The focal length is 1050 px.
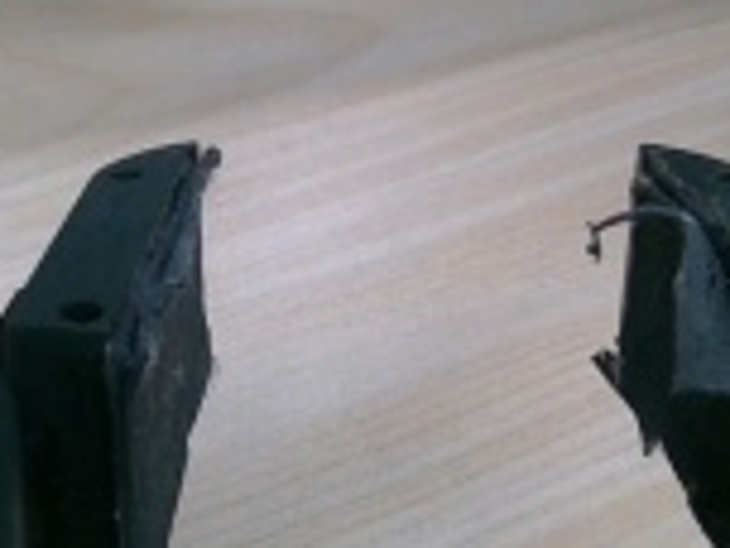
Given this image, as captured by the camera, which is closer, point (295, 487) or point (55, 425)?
point (55, 425)

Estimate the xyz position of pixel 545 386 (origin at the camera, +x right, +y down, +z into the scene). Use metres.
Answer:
(0.030, 0.018, 0.177)

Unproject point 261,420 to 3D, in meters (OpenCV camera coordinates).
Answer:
(-0.016, 0.022, 0.161)

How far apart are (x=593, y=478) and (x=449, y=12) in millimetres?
105

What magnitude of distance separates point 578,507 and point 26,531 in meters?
0.12

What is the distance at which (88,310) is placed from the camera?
0.08 metres

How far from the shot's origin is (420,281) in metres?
0.18

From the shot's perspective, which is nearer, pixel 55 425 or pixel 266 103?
pixel 55 425

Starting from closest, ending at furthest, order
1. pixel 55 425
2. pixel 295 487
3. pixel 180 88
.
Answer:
1. pixel 55 425
2. pixel 295 487
3. pixel 180 88

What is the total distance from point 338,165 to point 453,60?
4.1cm

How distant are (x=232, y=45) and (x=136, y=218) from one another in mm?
117

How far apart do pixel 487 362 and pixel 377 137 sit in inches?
1.94

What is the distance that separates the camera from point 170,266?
0.291 ft

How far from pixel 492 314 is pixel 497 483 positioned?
0.099ft

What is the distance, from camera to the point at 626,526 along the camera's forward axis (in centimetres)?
16.8

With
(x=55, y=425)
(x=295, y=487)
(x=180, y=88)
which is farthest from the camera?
(x=180, y=88)

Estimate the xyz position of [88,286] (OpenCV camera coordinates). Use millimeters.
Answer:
(-21, 1, 80)

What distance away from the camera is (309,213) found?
0.18 metres

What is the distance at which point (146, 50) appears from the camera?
19.4 cm

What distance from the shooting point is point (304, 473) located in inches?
6.23

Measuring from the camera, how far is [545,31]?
228 mm

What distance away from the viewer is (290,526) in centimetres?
15.3

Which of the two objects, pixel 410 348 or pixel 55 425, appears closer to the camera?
pixel 55 425
